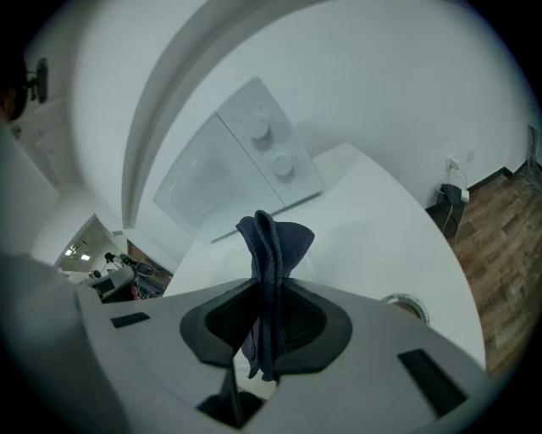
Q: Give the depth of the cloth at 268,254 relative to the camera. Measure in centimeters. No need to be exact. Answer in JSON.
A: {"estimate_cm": 9}
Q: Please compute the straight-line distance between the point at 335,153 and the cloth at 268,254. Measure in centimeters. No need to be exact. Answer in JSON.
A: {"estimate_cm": 44}
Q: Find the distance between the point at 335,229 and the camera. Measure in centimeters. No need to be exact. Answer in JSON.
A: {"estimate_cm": 20}
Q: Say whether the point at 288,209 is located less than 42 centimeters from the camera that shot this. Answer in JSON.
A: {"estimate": true}
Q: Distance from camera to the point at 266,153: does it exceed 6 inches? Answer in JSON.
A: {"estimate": true}
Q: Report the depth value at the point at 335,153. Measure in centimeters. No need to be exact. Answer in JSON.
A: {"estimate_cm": 38}
